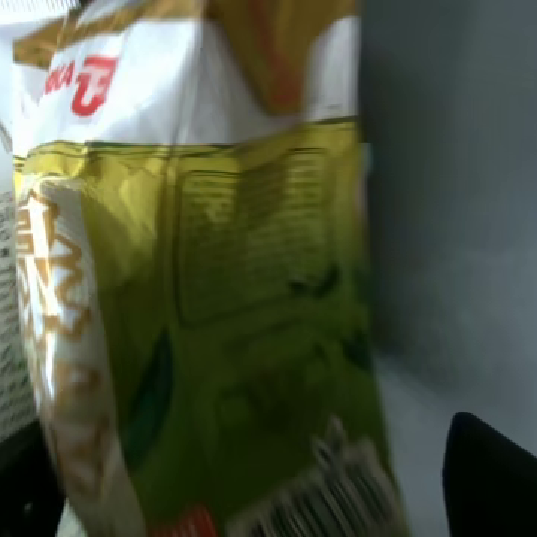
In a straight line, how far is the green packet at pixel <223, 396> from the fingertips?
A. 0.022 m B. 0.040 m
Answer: A
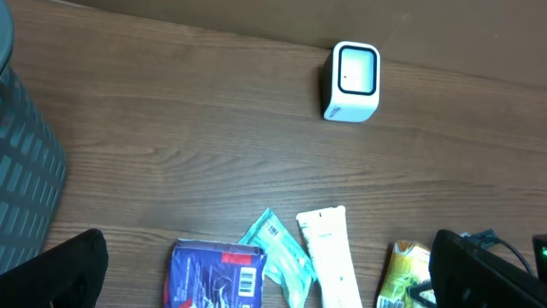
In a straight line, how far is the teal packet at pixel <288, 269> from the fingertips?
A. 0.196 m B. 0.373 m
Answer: B
